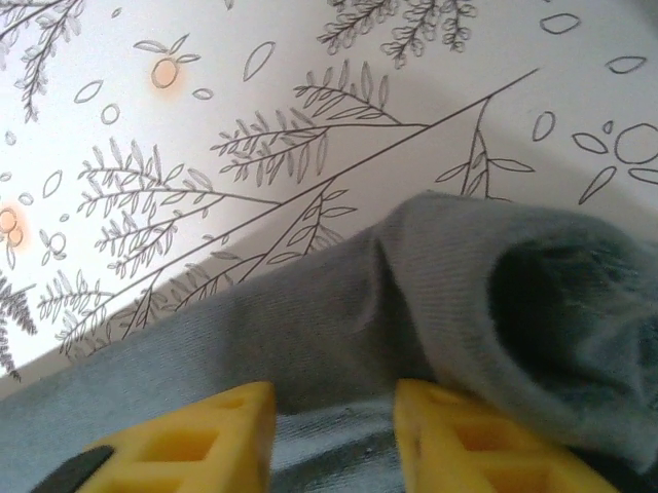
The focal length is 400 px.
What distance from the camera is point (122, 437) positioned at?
6.7 centimetres

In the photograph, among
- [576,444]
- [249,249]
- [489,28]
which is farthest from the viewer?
[249,249]

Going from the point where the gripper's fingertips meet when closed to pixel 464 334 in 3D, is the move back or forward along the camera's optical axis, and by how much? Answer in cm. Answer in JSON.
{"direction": "back", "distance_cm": 2.1}

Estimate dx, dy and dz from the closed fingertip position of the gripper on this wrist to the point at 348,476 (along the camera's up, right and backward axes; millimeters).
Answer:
(-23, 3, -8)

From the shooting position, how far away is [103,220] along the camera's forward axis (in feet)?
0.400

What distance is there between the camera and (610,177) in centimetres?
8.0

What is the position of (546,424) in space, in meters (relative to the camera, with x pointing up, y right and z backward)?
(-0.030, 0.036, -0.067)

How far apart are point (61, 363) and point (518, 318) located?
0.139 m

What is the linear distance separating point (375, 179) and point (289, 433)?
6.9cm

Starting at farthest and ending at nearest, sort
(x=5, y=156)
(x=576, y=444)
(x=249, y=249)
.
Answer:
1. (x=5, y=156)
2. (x=249, y=249)
3. (x=576, y=444)

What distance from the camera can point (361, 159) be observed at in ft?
0.314

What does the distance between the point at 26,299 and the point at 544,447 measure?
155 millimetres

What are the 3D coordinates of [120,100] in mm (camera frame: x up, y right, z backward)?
(43, -62, -117)

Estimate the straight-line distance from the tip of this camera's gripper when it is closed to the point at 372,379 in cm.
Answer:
0.9

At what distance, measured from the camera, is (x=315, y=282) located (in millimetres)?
98

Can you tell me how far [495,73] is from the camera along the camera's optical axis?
8.6cm

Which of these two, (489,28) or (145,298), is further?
(145,298)

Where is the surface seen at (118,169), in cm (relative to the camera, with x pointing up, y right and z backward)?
(2.3, -6.4, -11.9)

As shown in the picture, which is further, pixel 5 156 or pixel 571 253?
pixel 5 156

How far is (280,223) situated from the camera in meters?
0.103

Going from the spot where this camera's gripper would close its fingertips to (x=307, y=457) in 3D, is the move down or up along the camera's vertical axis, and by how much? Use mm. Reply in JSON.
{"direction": "down", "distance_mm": 20}

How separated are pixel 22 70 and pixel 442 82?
0.437 feet

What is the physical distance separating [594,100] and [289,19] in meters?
0.072

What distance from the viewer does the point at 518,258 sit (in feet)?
0.260

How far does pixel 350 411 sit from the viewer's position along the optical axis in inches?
3.88

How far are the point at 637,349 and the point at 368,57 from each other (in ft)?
0.270

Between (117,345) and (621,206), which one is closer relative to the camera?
(621,206)
